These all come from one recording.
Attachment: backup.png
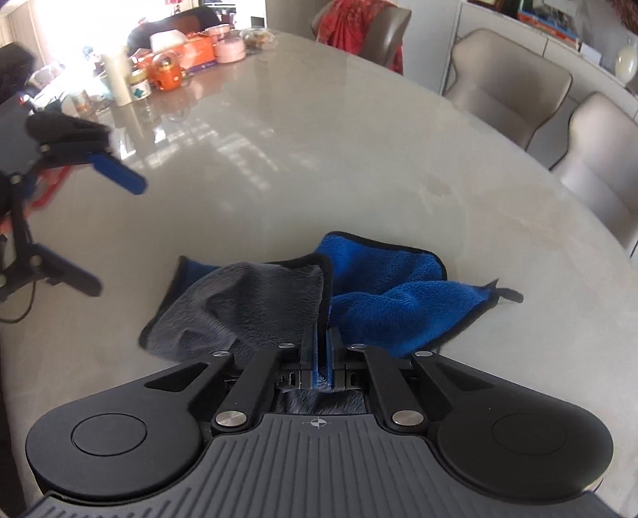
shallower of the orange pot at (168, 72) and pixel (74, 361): Pixel (74, 361)
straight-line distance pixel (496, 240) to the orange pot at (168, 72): 710 millimeters
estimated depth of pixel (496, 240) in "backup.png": 294 millimeters
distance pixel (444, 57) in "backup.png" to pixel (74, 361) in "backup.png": 1600 millimeters
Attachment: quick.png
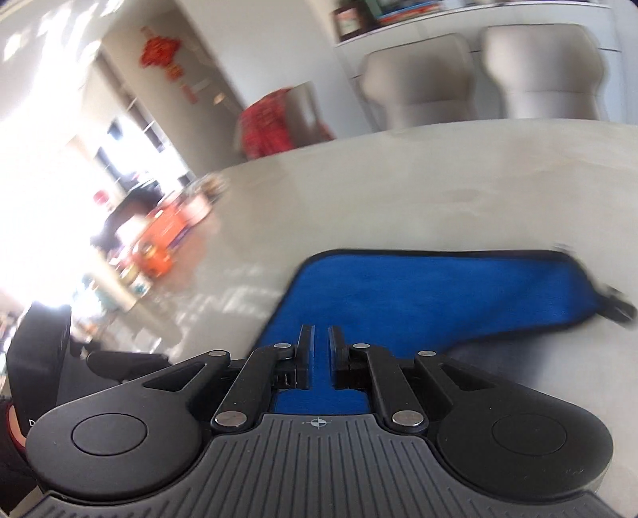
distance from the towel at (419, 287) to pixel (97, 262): 642 millimeters
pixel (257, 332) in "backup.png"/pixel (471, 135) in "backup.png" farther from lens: Pixel (471, 135) in "backup.png"
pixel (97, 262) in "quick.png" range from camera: 524 millimeters
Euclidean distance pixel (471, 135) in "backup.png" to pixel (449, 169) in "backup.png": 132 millimeters
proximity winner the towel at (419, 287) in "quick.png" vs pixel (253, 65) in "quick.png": The towel at (419, 287) in "quick.png"
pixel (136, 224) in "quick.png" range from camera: 678 millimeters
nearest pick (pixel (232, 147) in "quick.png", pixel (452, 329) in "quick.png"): Pixel (452, 329) in "quick.png"
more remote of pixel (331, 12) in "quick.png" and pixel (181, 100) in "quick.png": Pixel (181, 100) in "quick.png"
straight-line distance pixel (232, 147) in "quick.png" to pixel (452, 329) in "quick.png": 3263 millimeters
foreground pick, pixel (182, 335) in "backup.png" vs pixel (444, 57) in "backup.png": Pixel (182, 335) in "backup.png"
